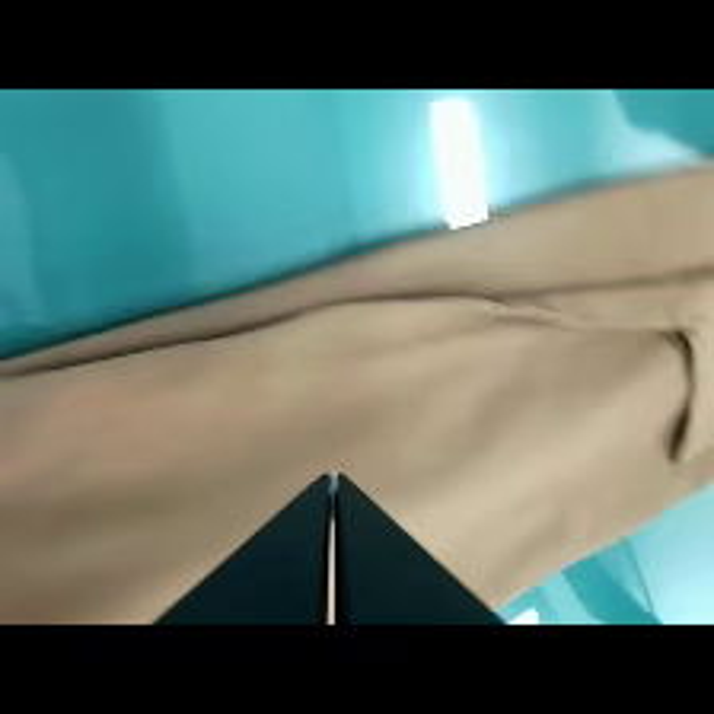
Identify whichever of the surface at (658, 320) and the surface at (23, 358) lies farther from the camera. The surface at (658, 320) is more distant.
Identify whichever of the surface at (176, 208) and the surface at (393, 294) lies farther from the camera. The surface at (393, 294) is more distant.
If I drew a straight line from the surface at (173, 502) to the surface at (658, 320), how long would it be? It's about 23.5 cm.
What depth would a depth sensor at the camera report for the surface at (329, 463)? About 28.6 cm from the camera.
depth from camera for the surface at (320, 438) 28.4 cm from the camera.
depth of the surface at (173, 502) Roughly 26.3 cm.
